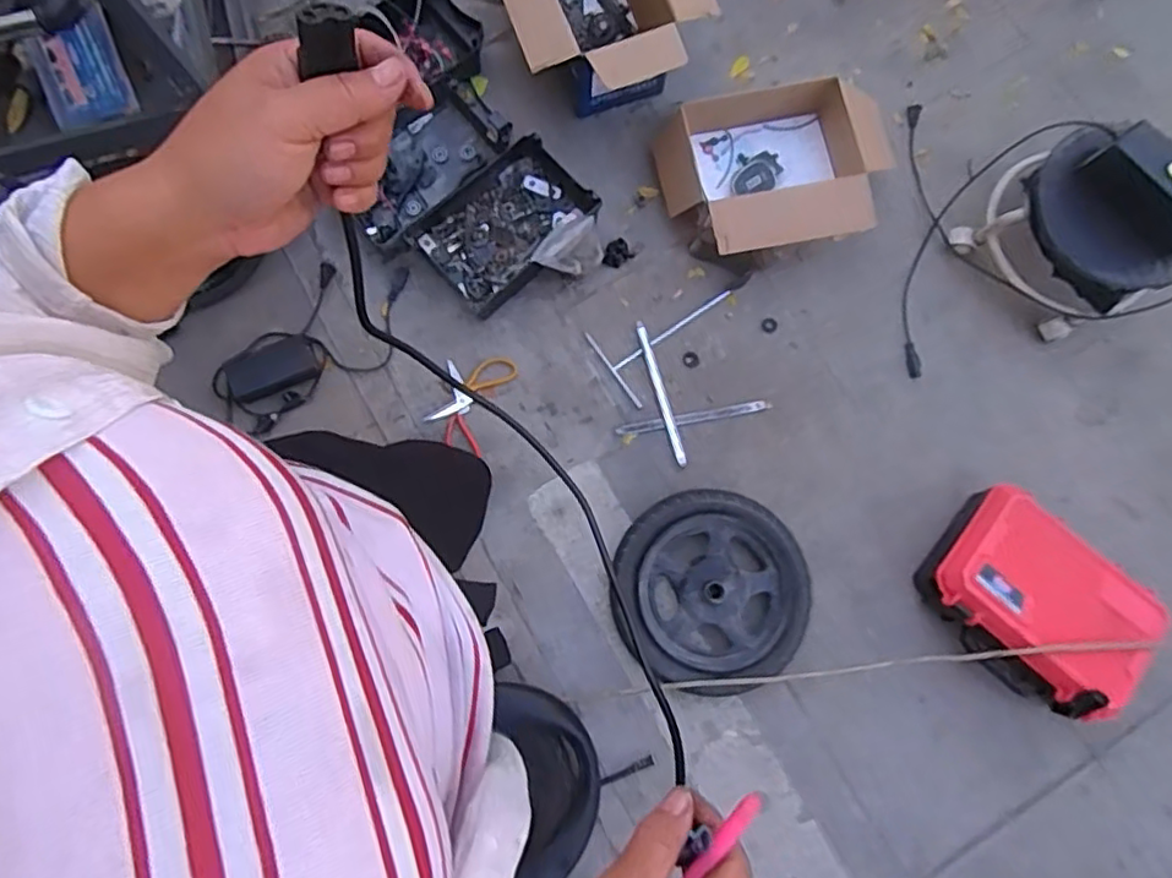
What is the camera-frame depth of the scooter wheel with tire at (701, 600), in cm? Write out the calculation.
Edges: (617, 581), (811, 581)
Real size across the view ≈ 34.5 cm
Size in the image = 811 − 617 = 194 px
Focal length ≈ 720 px
Depth = focal length × real size ÷ size in the image = 720 × 34.5 ÷ 194 = 128.0 cm
